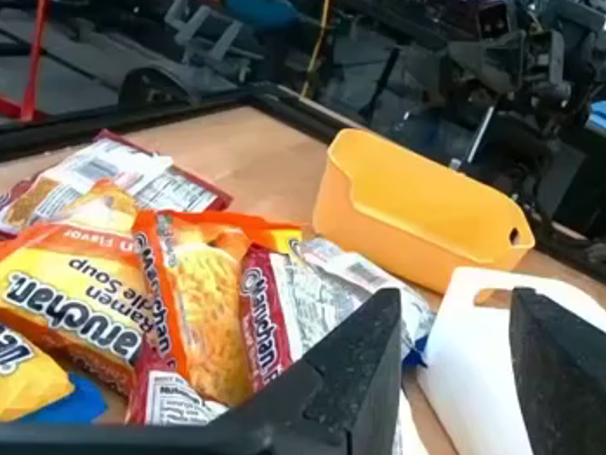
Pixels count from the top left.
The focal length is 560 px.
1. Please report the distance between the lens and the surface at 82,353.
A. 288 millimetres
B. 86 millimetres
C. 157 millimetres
A.
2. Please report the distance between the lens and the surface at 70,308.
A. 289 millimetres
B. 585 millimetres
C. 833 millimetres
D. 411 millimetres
A.
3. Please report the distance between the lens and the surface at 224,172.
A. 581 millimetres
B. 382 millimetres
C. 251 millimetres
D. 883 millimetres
A.
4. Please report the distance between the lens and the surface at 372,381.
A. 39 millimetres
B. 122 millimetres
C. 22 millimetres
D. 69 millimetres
D.
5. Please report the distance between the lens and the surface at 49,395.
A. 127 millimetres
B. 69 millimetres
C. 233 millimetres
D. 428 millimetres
C.
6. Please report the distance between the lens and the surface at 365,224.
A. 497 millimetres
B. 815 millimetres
A.
